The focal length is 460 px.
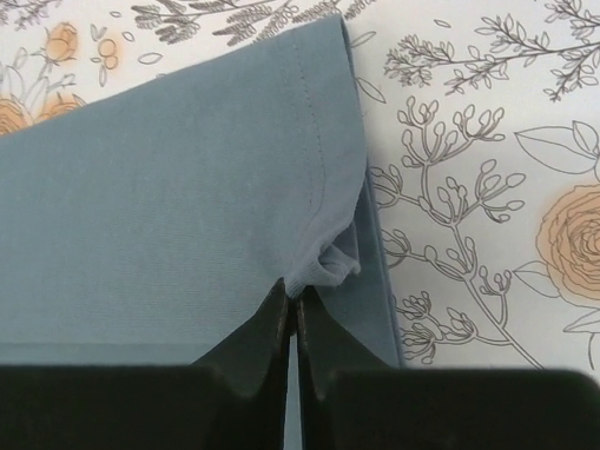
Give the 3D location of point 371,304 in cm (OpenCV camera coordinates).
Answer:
(2.6, 2.9, 16.8)

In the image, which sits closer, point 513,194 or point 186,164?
point 513,194

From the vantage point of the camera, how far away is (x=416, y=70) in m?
0.16

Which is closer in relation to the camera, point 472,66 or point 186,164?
point 472,66

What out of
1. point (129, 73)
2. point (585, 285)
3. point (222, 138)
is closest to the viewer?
point (585, 285)

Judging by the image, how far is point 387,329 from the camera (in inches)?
6.60

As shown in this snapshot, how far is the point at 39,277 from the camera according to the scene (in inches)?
8.24

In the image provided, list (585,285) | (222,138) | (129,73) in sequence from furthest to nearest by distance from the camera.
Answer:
(129,73), (222,138), (585,285)

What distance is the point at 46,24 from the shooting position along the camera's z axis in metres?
0.21

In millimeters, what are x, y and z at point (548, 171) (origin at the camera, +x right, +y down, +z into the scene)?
(82, -18, 152)

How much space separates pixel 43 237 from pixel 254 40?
0.13 m

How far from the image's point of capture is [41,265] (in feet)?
0.68

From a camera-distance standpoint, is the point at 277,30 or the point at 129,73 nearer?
the point at 277,30

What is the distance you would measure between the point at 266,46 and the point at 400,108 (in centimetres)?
5.4

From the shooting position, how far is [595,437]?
0.102 feet

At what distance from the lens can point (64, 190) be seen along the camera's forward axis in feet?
0.66

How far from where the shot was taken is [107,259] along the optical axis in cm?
19.7

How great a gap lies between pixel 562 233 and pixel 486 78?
0.06 metres

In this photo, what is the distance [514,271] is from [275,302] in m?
0.09

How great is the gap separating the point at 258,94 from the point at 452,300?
0.335 ft

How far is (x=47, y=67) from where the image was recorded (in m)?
0.21

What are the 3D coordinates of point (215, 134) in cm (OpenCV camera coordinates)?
(-3.2, -3.5, 17.8)

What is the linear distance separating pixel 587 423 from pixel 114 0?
0.742 ft
